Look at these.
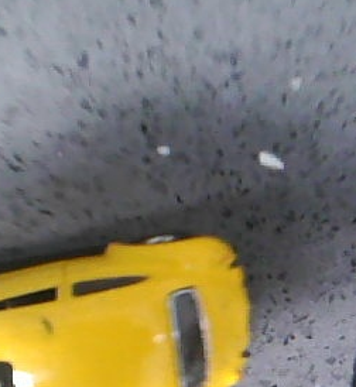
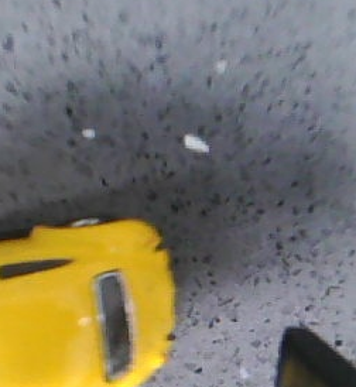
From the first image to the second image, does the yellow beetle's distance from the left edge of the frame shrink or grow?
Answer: Shrink.
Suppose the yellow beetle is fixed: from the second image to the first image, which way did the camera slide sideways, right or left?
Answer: Left.
